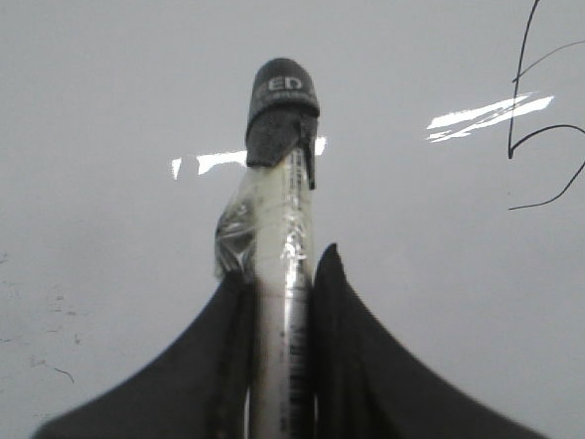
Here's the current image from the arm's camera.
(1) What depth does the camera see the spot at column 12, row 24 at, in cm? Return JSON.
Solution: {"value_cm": 28.9}
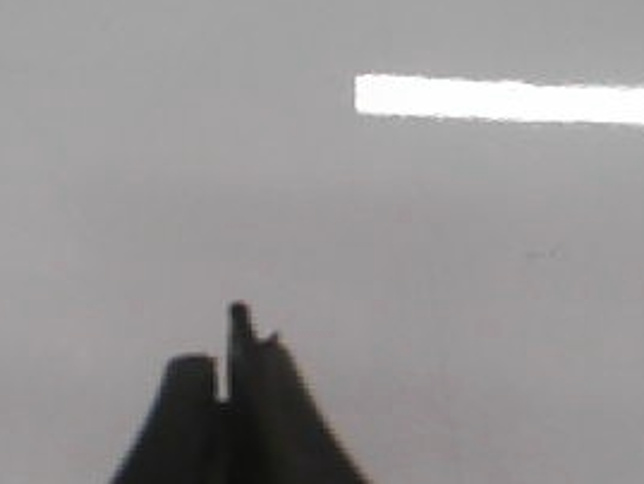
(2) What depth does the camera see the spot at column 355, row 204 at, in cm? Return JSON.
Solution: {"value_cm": 37.5}
